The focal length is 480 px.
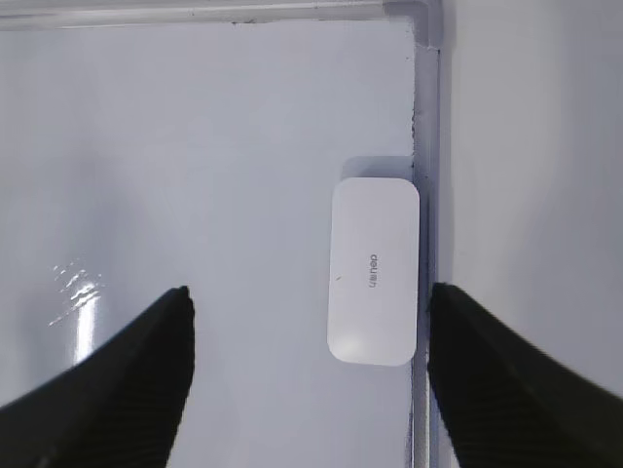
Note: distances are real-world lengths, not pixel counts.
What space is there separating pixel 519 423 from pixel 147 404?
0.066 m

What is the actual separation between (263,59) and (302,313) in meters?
0.202

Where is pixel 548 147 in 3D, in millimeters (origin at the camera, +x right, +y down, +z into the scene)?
(173, -50, 354)

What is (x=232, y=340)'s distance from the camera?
0.373m

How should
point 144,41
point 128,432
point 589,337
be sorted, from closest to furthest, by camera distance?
point 128,432
point 589,337
point 144,41

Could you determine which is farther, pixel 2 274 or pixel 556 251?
pixel 2 274

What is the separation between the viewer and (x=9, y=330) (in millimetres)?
398

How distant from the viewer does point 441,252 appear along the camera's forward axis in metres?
0.360

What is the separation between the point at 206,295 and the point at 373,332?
135mm

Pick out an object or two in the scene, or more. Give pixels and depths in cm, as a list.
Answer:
- eraser (375,272): 33.0 cm
- frame rail (425,146): 36.1 cm

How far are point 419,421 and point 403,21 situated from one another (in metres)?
0.298

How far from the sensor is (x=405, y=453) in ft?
1.146

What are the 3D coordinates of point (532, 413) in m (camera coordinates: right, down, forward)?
(0.032, 0.029, 0.071)

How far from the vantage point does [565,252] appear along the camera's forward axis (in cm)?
34.9

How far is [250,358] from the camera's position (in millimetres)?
371

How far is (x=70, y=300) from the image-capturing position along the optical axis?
0.392 m

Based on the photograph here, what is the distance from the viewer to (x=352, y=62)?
0.372m

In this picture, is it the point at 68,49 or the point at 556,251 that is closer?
the point at 556,251
